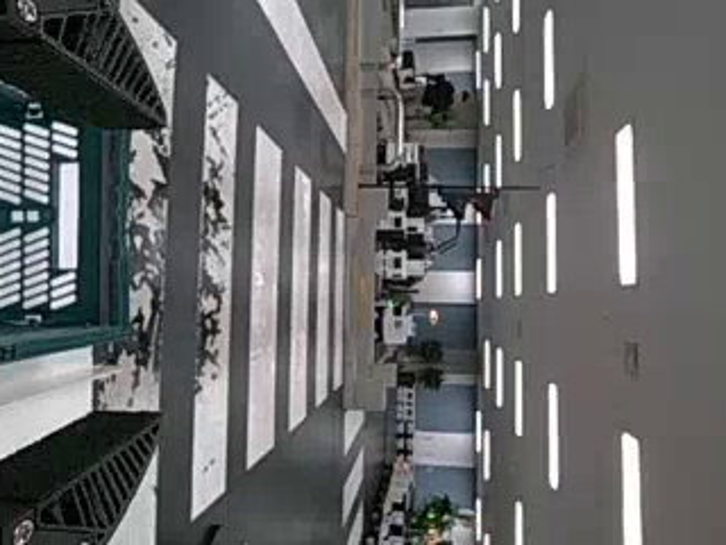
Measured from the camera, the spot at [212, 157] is 257.6 cm away.
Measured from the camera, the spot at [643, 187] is 365.1 cm away.
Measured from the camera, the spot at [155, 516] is 204.7 cm away.
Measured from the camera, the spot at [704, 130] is 286.0 cm away.
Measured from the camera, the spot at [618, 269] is 411.7 cm away.
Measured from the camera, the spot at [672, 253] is 320.9 cm away.
